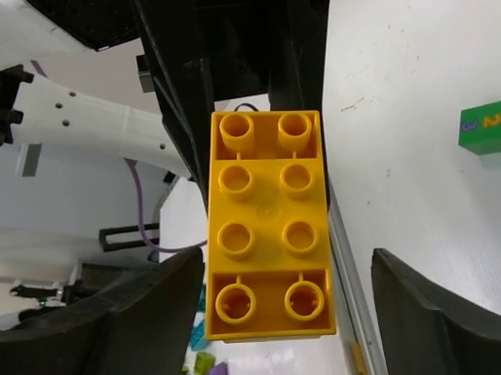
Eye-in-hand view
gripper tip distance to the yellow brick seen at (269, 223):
5.4 centimeters
